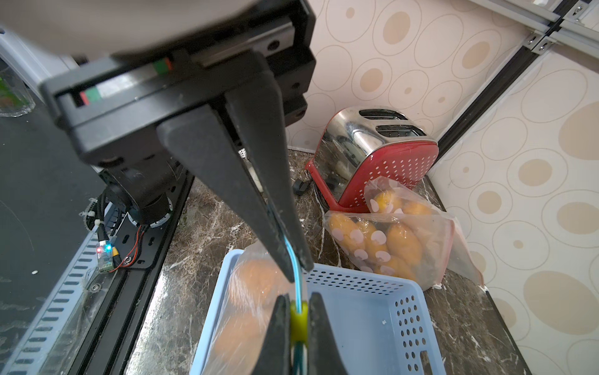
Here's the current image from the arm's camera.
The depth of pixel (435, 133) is 68.0 centimeters.
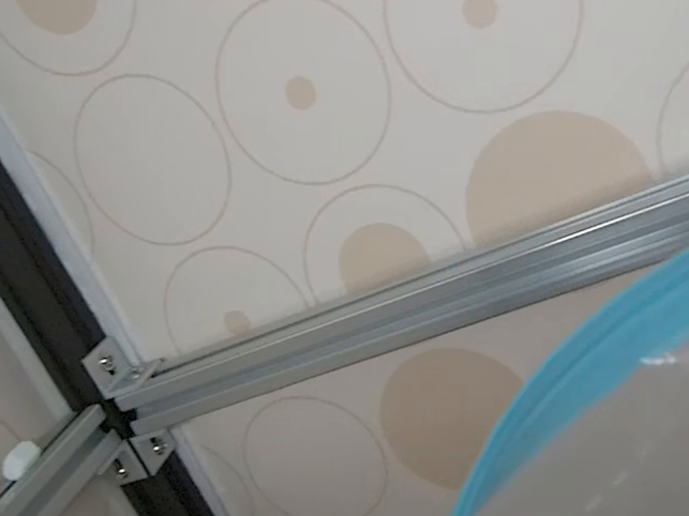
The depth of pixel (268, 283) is 46.4 centimeters.
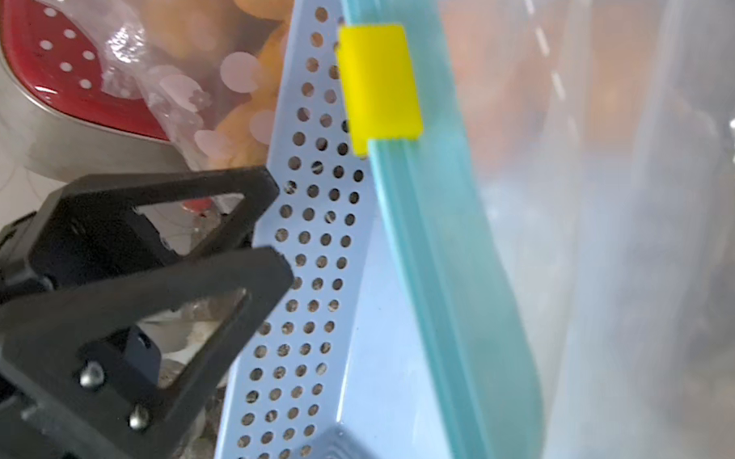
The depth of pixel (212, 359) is 20.7 centimeters.
